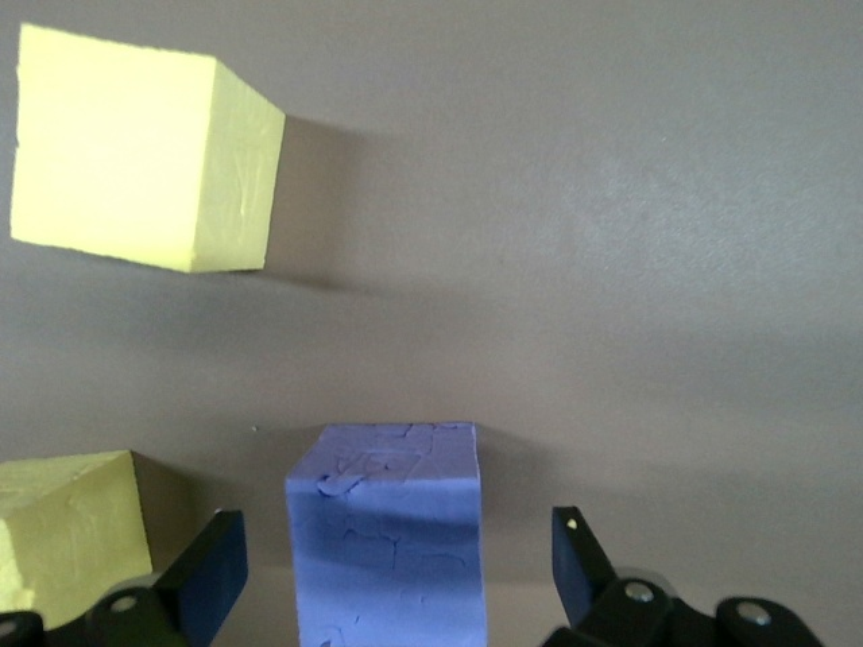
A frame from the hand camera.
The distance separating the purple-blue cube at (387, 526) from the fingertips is 0.006 m.
